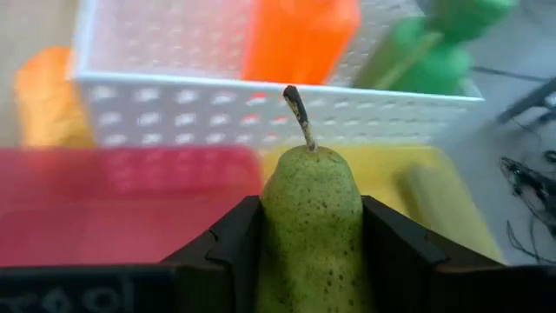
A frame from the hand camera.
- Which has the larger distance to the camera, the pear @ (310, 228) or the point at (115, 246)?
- the point at (115, 246)
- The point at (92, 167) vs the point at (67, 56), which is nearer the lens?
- the point at (92, 167)
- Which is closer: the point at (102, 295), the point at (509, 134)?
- the point at (102, 295)
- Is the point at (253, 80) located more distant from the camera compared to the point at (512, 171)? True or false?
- false
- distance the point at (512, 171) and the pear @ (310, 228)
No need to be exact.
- around 230 cm
